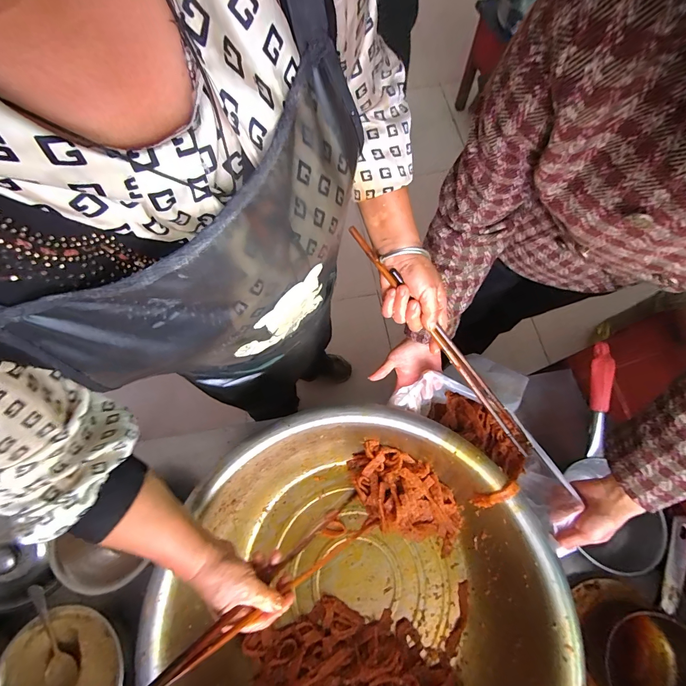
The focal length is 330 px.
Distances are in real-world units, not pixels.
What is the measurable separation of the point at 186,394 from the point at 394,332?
3.010ft

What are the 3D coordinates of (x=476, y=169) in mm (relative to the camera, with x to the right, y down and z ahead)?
(140, -182, 350)

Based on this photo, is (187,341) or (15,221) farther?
(187,341)

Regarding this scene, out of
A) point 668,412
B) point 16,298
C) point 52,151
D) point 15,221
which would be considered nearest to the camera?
point 52,151

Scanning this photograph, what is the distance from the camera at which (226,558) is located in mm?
402

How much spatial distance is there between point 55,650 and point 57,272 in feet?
2.29

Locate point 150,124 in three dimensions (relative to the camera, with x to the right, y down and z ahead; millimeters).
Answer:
(-88, -100, 151)

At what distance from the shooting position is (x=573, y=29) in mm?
196

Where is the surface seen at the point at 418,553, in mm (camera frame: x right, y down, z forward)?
(137, 382, 603)

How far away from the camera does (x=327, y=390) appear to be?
4.208 feet

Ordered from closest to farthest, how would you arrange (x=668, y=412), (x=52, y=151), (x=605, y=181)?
(x=52, y=151) → (x=605, y=181) → (x=668, y=412)

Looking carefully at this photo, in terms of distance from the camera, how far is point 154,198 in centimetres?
16.1

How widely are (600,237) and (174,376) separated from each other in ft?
2.33

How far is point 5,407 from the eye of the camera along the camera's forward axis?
232 mm

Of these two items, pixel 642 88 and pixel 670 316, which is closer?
pixel 642 88

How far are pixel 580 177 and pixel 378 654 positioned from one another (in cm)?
69.1

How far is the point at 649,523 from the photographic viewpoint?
538mm

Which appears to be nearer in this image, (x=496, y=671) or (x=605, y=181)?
(x=605, y=181)

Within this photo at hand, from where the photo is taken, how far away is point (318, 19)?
189mm

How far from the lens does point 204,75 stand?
0.15 meters

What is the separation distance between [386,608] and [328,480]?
23.1 centimetres

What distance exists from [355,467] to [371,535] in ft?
0.40

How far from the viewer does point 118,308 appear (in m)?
0.19
